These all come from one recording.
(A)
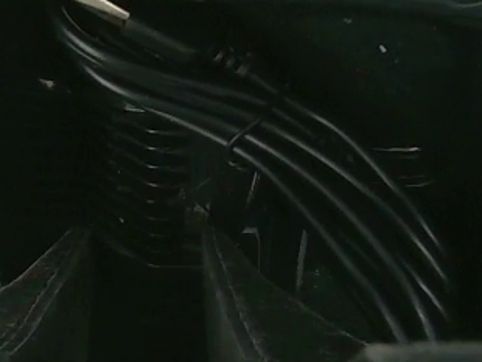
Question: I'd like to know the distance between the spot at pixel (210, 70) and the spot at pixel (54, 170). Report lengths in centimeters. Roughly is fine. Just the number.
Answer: 4

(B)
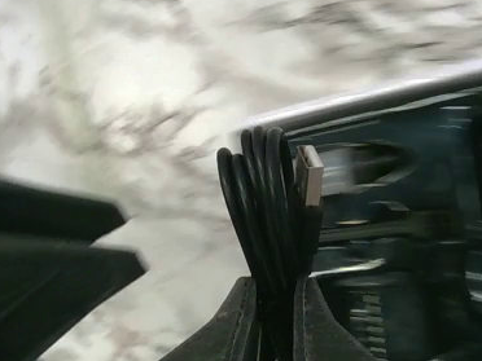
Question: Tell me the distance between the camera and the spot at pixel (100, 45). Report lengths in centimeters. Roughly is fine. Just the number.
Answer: 39

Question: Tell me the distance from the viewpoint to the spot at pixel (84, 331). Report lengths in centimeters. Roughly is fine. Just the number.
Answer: 39

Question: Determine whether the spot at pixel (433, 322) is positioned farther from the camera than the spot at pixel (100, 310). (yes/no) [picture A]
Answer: No.

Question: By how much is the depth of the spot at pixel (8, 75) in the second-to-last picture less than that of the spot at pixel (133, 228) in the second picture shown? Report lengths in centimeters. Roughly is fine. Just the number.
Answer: 25

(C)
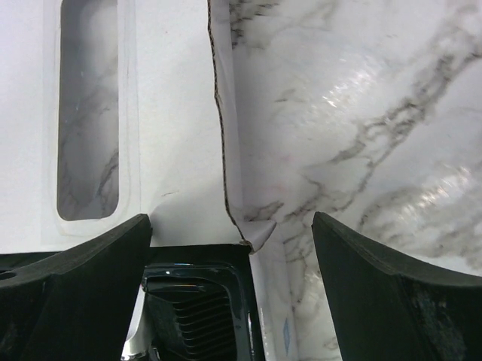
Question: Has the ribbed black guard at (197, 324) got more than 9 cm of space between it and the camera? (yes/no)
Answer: Yes.

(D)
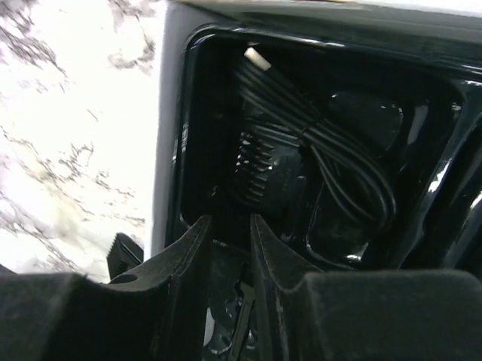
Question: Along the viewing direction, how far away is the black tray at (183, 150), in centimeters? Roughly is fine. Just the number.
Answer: 14

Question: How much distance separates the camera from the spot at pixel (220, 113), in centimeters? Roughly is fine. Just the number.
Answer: 14

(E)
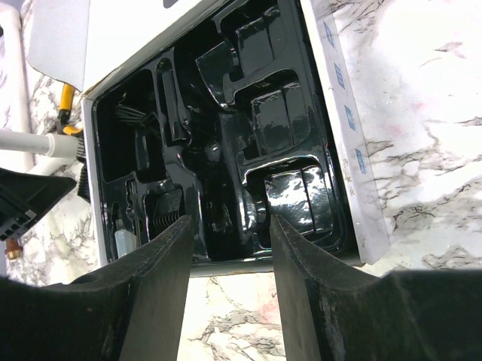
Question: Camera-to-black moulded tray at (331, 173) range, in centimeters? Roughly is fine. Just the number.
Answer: 17

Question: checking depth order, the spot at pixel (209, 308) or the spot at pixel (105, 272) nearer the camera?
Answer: spot at pixel (105, 272)

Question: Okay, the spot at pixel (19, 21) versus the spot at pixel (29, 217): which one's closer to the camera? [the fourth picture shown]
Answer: spot at pixel (19, 21)

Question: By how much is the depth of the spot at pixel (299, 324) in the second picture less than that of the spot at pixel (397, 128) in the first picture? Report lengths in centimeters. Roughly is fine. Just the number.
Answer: 3

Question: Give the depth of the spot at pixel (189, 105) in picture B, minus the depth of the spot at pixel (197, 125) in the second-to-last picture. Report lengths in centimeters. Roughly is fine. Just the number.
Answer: 20

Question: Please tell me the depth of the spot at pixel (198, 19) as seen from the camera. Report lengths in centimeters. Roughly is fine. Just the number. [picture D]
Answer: 12

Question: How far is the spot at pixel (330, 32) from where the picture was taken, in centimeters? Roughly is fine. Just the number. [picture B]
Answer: 29

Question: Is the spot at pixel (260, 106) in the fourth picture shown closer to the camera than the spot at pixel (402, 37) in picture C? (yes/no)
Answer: Yes.

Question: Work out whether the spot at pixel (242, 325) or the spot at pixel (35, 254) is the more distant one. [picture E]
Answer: spot at pixel (35, 254)

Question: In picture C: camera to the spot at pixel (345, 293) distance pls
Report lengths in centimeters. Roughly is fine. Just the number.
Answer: 10

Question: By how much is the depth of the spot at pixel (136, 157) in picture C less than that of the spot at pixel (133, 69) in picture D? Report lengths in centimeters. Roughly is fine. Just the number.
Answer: 5

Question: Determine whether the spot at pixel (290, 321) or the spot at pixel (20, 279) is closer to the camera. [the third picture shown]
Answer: spot at pixel (20, 279)

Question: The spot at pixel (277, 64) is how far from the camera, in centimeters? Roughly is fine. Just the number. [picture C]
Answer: 18

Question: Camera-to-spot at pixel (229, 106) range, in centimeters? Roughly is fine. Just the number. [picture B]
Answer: 33

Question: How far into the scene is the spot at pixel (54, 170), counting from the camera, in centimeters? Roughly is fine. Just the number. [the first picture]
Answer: 13

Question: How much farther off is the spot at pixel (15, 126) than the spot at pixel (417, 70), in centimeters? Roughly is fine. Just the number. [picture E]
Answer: 36

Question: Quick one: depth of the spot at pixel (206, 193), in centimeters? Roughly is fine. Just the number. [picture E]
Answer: 23

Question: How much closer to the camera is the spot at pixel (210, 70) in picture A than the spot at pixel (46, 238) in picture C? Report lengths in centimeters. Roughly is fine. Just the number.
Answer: 4

